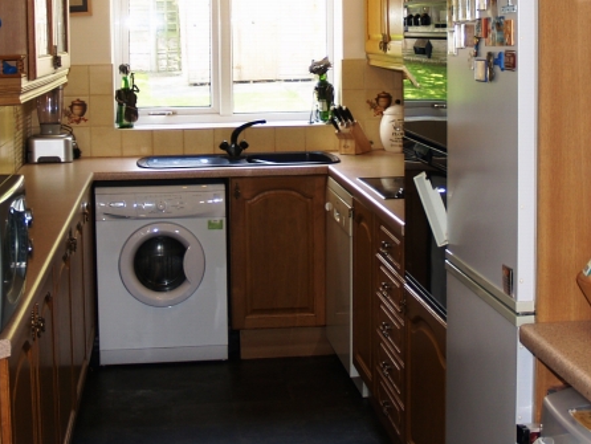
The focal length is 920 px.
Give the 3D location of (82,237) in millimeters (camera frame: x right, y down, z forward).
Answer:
(-869, 61, 3775)

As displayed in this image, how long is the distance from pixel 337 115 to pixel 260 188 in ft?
2.11

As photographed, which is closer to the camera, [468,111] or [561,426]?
[561,426]

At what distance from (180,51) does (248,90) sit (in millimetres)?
418

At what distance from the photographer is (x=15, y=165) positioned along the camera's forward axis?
4110 mm

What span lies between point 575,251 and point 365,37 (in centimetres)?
294

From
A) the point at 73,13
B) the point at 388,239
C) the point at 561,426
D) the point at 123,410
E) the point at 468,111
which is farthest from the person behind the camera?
the point at 73,13

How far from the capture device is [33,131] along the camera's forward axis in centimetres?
448

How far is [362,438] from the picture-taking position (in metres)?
3.50

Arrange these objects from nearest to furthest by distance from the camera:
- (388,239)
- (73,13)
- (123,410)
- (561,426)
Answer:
1. (561,426)
2. (388,239)
3. (123,410)
4. (73,13)

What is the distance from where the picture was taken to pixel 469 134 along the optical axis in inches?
86.1

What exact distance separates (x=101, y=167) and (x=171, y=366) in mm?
965

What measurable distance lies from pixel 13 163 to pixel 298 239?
1328mm

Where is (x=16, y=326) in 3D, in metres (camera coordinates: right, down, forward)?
(-0.61, 0.23, 2.05)

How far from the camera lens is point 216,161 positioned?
14.7ft

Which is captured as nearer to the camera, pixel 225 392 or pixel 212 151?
pixel 225 392

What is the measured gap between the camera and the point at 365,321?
3625 mm

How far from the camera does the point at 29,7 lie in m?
2.78

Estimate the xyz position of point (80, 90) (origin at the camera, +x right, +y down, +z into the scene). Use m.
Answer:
(-1.10, -0.67, 4.63)

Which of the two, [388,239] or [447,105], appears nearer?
[447,105]

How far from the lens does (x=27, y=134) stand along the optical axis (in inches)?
174

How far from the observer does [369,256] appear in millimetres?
3497

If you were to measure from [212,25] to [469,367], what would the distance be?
2.99 meters
